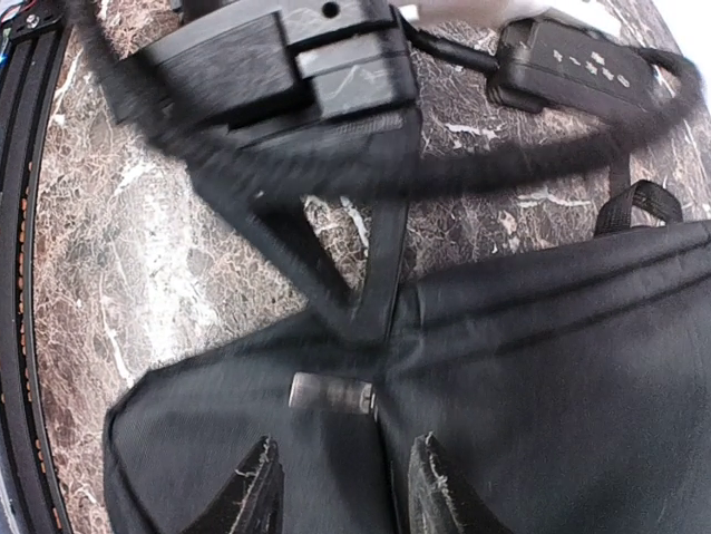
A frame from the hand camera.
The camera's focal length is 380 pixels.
**Question:** Tell me the distance between the camera and the surface at column 69, row 386. Tell me briefly.
**Answer:** Estimated at 7.5 inches.

**Question:** Is the surface at column 668, row 184 less than 7 inches away from where the picture was taken? True or false?
**Answer:** False

**Question:** How much distance lies between the surface at column 265, row 269 and the surface at column 146, row 471, point to point? Answer in a sentence.
**Answer:** My estimate is 5.5 inches.

**Question:** Which one is deeper in the image, the surface at column 587, row 68 or the surface at column 635, row 241? Answer in a sentence.
**Answer:** It's the surface at column 635, row 241.

**Question:** Out of the surface at column 146, row 471 and the surface at column 371, row 170, which is closer in? Answer in a sentence.
**Answer:** The surface at column 371, row 170 is nearer the lens.

